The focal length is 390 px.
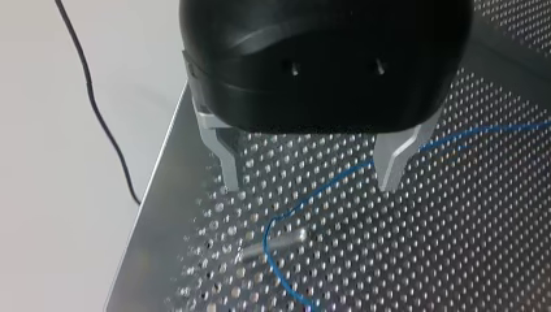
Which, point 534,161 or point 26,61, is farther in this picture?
point 534,161

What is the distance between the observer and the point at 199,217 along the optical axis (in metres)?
0.406

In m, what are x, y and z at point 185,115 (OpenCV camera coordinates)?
(-0.104, -0.058, 0.432)

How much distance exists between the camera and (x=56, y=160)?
378mm

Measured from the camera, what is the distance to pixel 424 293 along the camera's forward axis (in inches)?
18.94

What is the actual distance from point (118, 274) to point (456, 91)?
52.6 cm

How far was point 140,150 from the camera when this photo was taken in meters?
0.410

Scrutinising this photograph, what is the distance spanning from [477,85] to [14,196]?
63.1 centimetres

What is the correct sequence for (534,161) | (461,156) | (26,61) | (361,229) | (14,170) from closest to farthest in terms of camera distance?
1. (14,170)
2. (26,61)
3. (361,229)
4. (461,156)
5. (534,161)

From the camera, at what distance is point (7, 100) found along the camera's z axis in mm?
377

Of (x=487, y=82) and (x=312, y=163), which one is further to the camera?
(x=487, y=82)

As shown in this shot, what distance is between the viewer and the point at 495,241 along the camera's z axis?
547 millimetres

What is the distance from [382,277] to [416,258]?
5.7 cm

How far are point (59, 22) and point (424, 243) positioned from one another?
19.31 inches

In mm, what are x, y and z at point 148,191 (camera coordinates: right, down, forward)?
(-131, 24, 396)

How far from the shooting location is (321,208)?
1.513ft

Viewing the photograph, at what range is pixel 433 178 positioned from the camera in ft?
1.760

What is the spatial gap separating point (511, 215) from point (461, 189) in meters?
0.093

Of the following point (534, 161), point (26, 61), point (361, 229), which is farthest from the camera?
point (534, 161)

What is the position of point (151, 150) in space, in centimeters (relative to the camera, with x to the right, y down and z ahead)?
(-13.5, -1.9, 41.4)

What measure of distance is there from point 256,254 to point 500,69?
53.0 cm

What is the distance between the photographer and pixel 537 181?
0.612 metres

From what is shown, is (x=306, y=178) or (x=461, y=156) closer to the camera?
(x=306, y=178)
